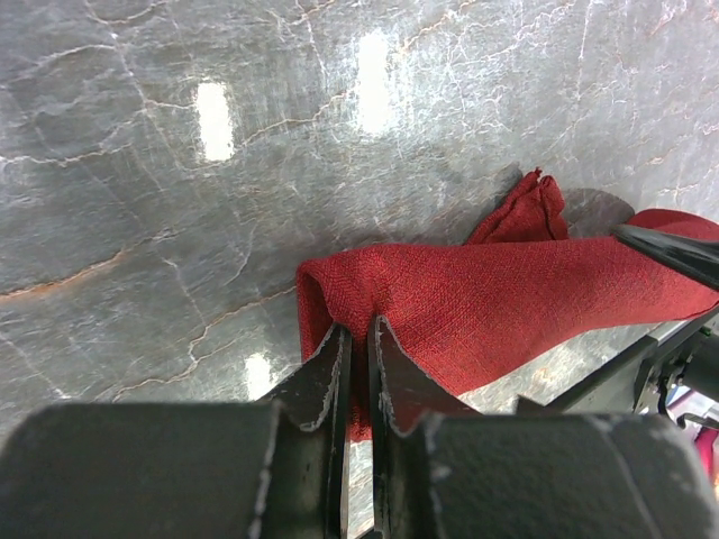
Estimate the distance from the fingertips to the red cloth located at (x=478, y=308). ~0.045 meters
